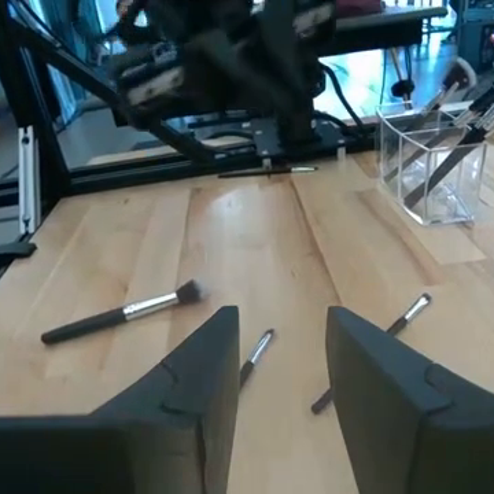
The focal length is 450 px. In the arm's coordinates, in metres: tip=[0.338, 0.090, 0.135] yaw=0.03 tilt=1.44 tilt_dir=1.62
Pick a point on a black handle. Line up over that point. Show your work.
Black handle: at (103, 321)
Going straight down, the gripper lands: below the picture
Gap right in the picture ≈ -0.147 m
Gap up in the picture ≈ 0.207 m
Picture right, in the arm's axes = (cos(yaw), sin(yaw)) = (cos(0.03), sin(0.03)) = (1.000, 0.030)
Picture up, in the arm's axes = (-sin(yaw), cos(yaw)) = (-0.030, 1.000)
Move = gap right · picture right + gap up · picture up = -0.147 · (1.000, 0.030) + 0.207 · (-0.030, 1.000) = (-0.153, 0.203) m
Goal = tip + move = (0.338, 0.090) + (-0.153, 0.203) = (0.185, 0.293) m
Length of the move = √((-0.153)² + 0.203²) = 0.254 m
Lined up before the move (within 0.02 m)? 0.254 ≥ 0.02, so no
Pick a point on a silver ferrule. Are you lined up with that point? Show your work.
Silver ferrule: at (155, 303)
Going straight down, the gripper lands: below the picture
Gap right in the picture ≈ -0.106 m
Gap up in the picture ≈ 0.225 m
Picture right, in the arm's axes = (cos(yaw), sin(yaw)) = (cos(0.03), sin(0.03)) = (1.000, 0.030)
Picture up, in the arm's axes = (-sin(yaw), cos(yaw)) = (-0.030, 1.000)
Move = gap right · picture right + gap up · picture up = -0.106 · (1.000, 0.030) + 0.225 · (-0.030, 1.000) = (-0.113, 0.222) m
Goal = tip + move = (0.338, 0.090) + (-0.113, 0.222) = (0.225, 0.312) m
Length of the move = √((-0.113)² + 0.222²) = 0.249 m
Lined up (within 0.02 m)? 0.249 ≥ 0.02, so no
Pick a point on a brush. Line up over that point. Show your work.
Brush: at (188, 294)
Going straight down, the gripper lands: below the picture
Gap right in the picture ≈ -0.078 m
Gap up in the picture ≈ 0.232 m
Picture right, in the arm's axes = (cos(yaw), sin(yaw)) = (cos(0.03), sin(0.03)) = (1.000, 0.030)
Picture up, in the arm's axes = (-sin(yaw), cos(yaw)) = (-0.030, 1.000)
Move = gap right · picture right + gap up · picture up = -0.078 · (1.000, 0.030) + 0.232 · (-0.030, 1.000) = (-0.085, 0.230) m
Goal = tip + move = (0.338, 0.090) + (-0.085, 0.230) = (0.253, 0.320) m
Length of the move = √((-0.085)² + 0.230²) = 0.245 m
Lined up before the move (within 0.02 m)? 0.245 ≥ 0.02, so no
